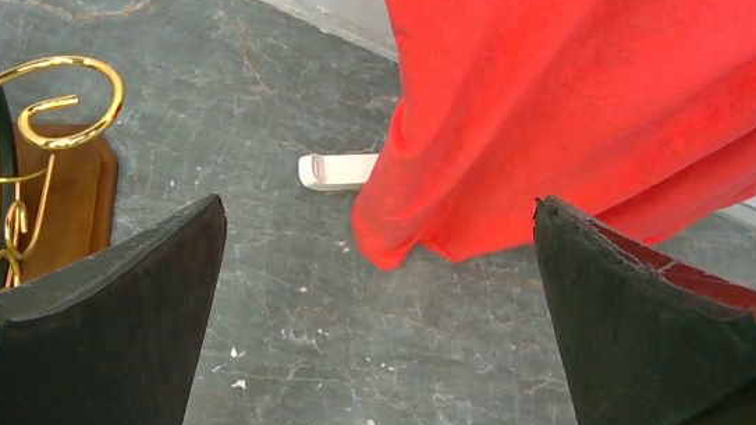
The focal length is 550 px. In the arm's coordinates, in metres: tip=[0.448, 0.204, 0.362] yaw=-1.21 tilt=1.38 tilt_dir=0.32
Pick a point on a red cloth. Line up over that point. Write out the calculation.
Red cloth: at (611, 18)
Where the gripper would land: (294, 362)
Offset right in the image ≈ 0.114 m
Offset up in the image ≈ 0.113 m
Image right, in the arm's axes = (cos(yaw), sin(yaw)) = (cos(-1.21), sin(-1.21)) = (0.353, -0.936)
Image up, in the arm's axes = (-sin(yaw), cos(yaw)) = (0.936, 0.353)
Move = offset right × image right + offset up × image up = 0.114 × (0.353, -0.936) + 0.113 × (0.936, 0.353) = (0.146, -0.067) m
Target = tip + move = (0.448, 0.204) + (0.146, -0.067) = (0.594, 0.137) m
Length of the move = √(0.146² + (-0.067)²) = 0.161 m
Lined up before the move (within 0.02 m)? 0.161 ≥ 0.02, so no
